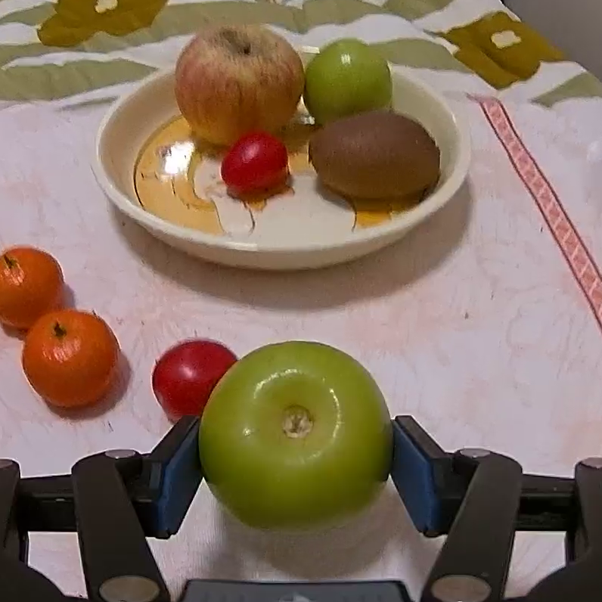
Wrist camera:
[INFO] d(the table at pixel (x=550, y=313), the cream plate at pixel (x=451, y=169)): 8.4 cm.
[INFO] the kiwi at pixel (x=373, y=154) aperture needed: 6.5 cm.
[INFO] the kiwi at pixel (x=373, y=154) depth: 26.4 cm.
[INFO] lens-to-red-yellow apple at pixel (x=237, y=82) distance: 27.2 cm.
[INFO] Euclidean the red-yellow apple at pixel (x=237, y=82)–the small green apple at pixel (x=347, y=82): 6.5 cm.
